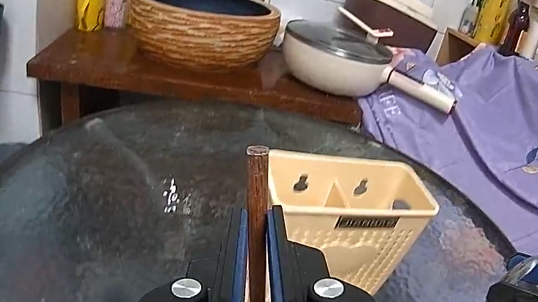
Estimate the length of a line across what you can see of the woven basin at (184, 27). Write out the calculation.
Physical size ~ 34.4 cm
Edges: (129, 19), (272, 40)
Size in the image = sqrt((272 - 129)**2 + (40 - 19)**2) = 145 px
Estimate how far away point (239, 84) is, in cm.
82.6
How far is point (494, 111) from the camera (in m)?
0.883
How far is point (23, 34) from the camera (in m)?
0.739
